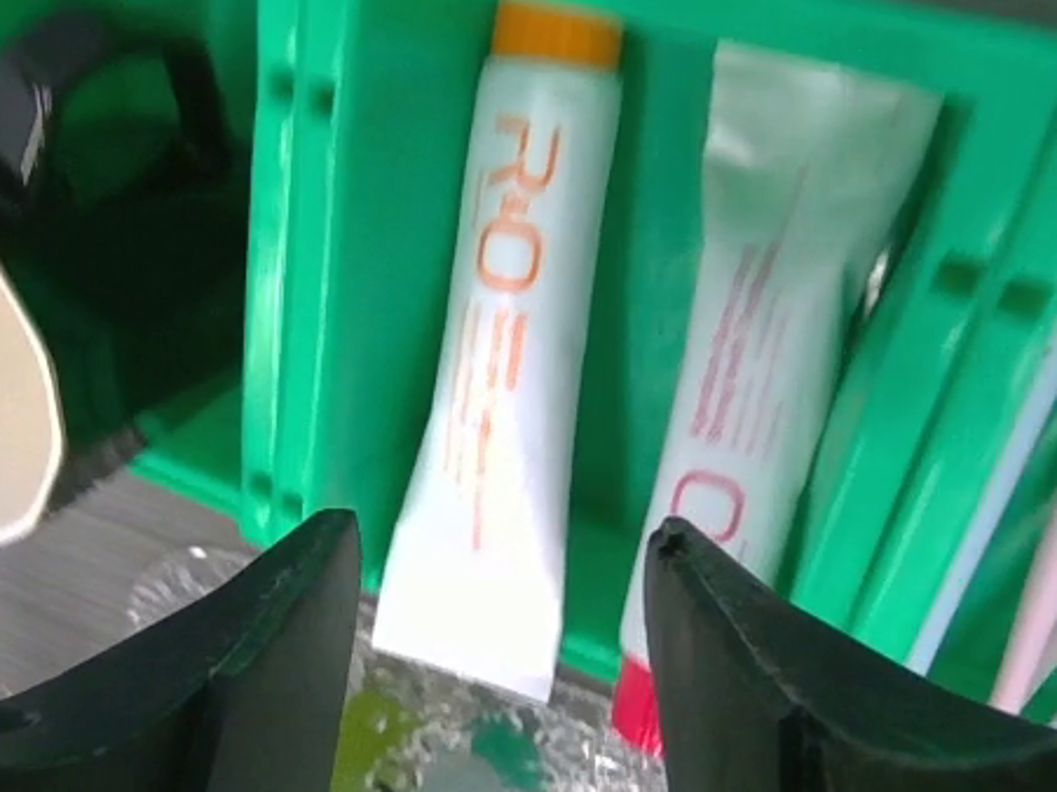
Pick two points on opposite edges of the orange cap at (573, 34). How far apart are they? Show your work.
True size ≈ 2.6 cm
Edges: (496, 24), (619, 41)
Size in the image = √((619 - 496)² + (41 - 24)²) = 124 px
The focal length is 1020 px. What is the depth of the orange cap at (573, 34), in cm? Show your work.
Distance from the camera = focal length × true size / size in the image = 1020 × 2.6 / 124 = 21.4 cm
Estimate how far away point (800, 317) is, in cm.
20.9
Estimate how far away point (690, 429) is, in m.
0.217
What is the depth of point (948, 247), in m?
0.150
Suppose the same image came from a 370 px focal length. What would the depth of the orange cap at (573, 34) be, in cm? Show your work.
Distance from the camera = focal length × true size / size in the image = 370 × 2.6 / 124 = 7.8 cm
